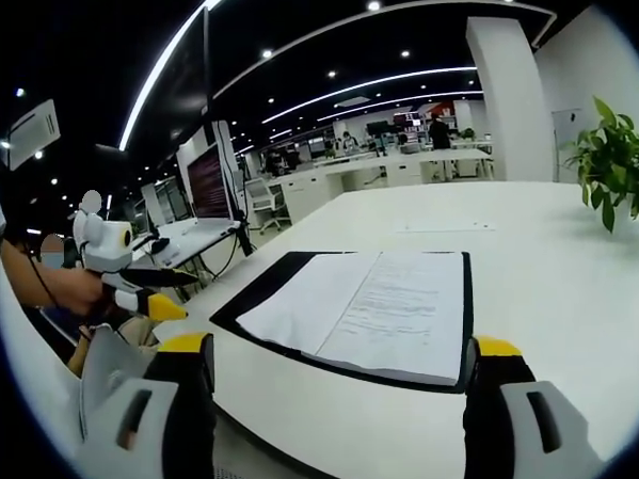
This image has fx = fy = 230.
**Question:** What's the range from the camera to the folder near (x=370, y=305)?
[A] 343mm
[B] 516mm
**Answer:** [A]

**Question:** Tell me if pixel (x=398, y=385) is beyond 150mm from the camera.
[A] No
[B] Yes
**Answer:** [B]

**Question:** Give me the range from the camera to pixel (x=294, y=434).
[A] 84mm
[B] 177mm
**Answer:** [B]

